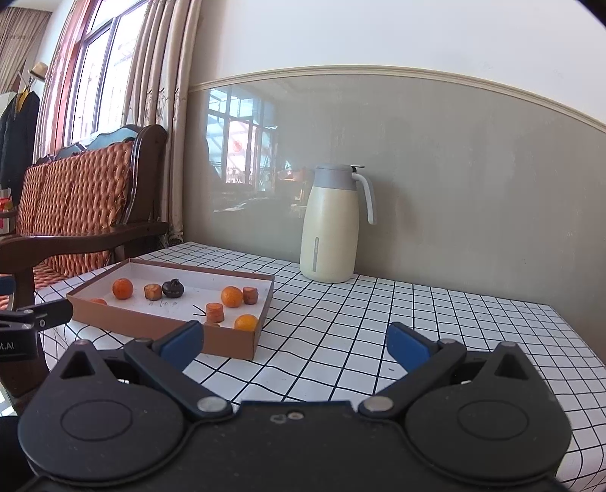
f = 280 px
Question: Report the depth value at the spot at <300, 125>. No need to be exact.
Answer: 29 inches

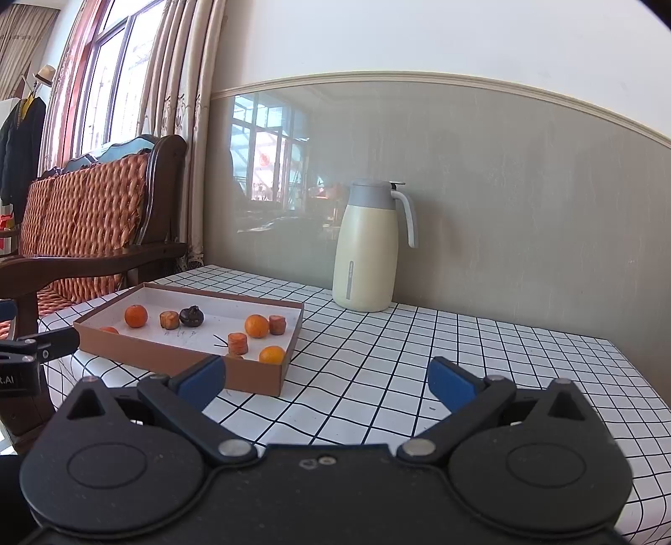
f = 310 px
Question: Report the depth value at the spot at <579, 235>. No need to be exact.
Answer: 22 inches

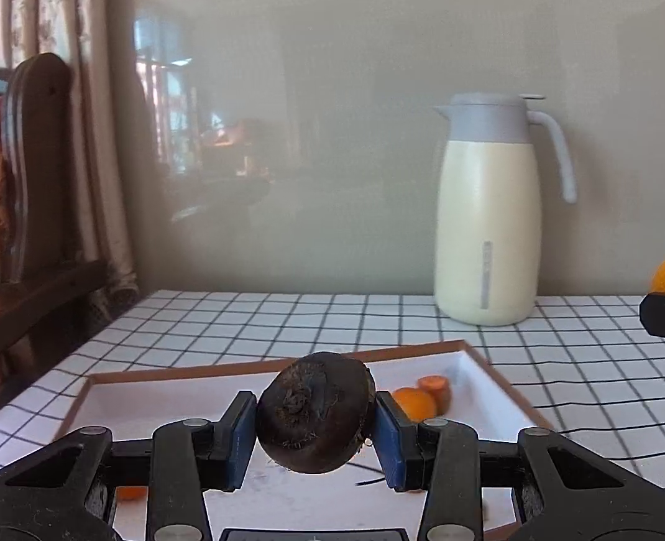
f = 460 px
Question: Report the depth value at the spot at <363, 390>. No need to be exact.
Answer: 5 inches

